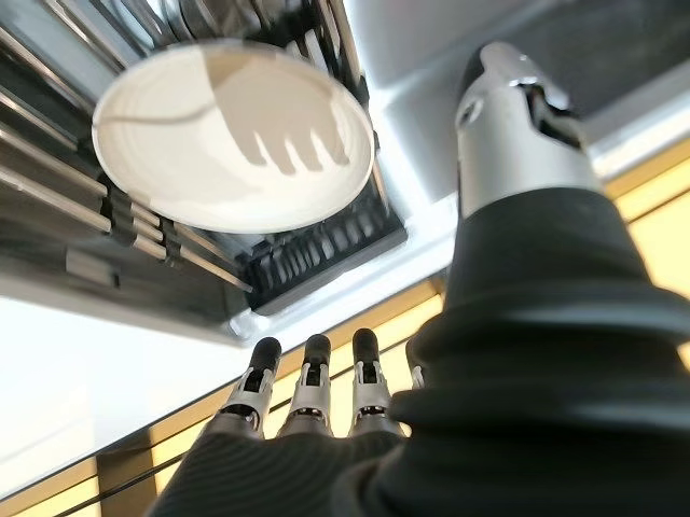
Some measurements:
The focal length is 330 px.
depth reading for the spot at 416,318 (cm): 50
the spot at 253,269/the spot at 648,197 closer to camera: spot at 253,269
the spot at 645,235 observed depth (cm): 47
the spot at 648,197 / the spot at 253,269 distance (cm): 57
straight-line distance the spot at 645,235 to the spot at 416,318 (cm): 34
